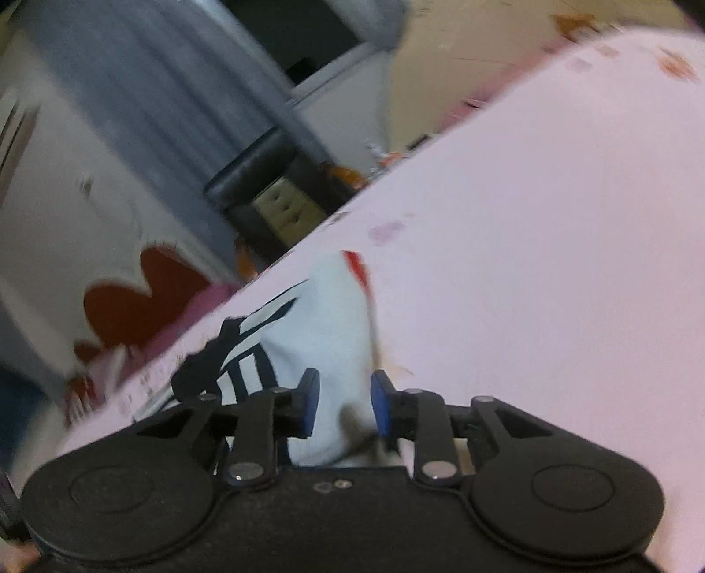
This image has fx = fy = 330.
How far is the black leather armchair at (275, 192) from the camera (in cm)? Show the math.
True size ≈ 43.3 cm
Opposite edges: (235, 229), (312, 160)
Size in the image = √((312 - 235)² + (229 - 160)²) = 103 px
Distance = focal length · true size / size in the image = 330 · 43.3 / 103 = 138.7 cm
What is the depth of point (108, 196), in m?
1.35
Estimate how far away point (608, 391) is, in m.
0.12
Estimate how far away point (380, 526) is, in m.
0.04
